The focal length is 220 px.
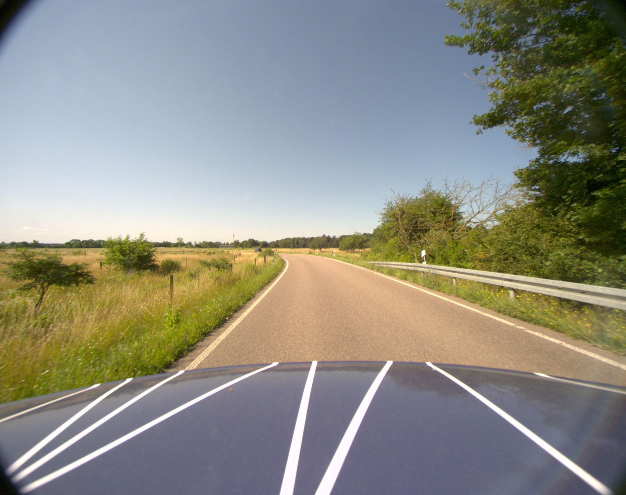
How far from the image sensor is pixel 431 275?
27.5 ft

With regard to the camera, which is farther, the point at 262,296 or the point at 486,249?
the point at 486,249

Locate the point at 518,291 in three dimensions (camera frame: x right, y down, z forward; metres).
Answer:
(4.52, 0.96, 4.82)

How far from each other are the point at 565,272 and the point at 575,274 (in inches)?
9.1

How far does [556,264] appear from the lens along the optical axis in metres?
5.21

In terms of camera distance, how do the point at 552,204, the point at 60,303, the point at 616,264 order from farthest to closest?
1. the point at 60,303
2. the point at 552,204
3. the point at 616,264

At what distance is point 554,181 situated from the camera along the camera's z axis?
5.75 meters

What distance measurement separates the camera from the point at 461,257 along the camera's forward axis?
11636mm

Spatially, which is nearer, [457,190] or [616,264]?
[616,264]

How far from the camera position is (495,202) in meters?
11.9

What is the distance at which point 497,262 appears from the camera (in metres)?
7.92

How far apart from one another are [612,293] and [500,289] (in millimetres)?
2030

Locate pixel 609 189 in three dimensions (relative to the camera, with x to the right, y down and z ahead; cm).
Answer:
(766, -149, 567)

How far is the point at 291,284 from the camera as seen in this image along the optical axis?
10.2 metres

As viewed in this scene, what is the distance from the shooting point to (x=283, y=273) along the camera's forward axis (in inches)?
579

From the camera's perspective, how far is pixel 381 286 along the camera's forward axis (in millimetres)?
8932

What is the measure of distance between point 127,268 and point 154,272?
5.98 feet

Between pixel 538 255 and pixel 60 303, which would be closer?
pixel 538 255

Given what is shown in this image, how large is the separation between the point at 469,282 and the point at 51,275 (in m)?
12.6

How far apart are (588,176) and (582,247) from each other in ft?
6.14

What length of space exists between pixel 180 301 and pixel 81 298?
623 cm

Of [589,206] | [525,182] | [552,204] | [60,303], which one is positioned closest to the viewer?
[589,206]

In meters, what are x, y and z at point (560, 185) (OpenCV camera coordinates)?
(6.43, -1.61, 5.72)
